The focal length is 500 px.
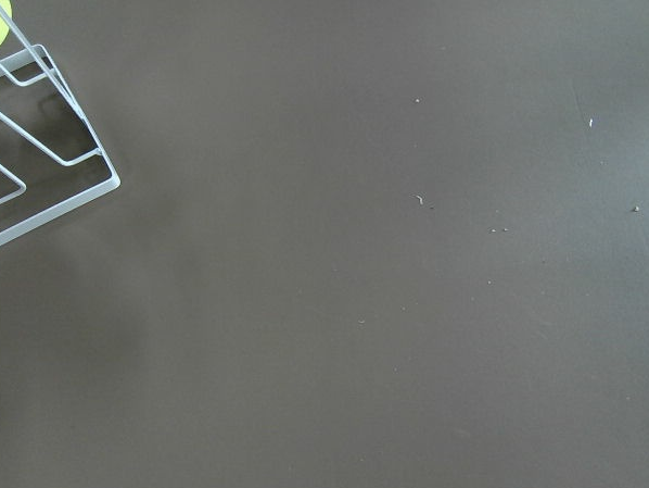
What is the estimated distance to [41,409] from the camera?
0.330m

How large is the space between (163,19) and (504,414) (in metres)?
0.404

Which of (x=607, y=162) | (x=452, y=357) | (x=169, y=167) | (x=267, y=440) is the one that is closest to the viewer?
(x=267, y=440)

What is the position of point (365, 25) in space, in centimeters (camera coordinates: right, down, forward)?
(3.5, -18.6, 43.0)

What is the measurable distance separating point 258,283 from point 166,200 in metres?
0.093

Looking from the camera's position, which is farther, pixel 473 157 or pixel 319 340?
pixel 473 157

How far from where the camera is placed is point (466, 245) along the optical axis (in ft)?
1.252

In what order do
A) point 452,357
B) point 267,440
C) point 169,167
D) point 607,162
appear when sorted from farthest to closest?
point 607,162
point 169,167
point 452,357
point 267,440

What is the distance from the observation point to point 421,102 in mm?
413

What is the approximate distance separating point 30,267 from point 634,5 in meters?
0.552

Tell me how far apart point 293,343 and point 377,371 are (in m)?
0.061

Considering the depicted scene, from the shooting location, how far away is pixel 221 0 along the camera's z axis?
42.7cm

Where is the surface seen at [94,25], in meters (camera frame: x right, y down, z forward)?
(-0.186, -0.177, 0.412)

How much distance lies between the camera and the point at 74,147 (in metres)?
0.380

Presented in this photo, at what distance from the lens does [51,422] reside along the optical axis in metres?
0.329

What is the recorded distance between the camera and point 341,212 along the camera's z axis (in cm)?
38.2

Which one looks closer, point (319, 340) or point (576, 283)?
point (319, 340)

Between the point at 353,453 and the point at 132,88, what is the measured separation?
318 millimetres

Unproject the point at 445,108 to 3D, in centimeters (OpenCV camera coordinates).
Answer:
(9.9, -11.1, 41.3)

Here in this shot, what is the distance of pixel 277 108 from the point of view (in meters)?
0.403

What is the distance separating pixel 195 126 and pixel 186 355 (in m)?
0.174

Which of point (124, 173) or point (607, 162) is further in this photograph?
point (607, 162)

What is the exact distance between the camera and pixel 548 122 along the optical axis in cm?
41.6
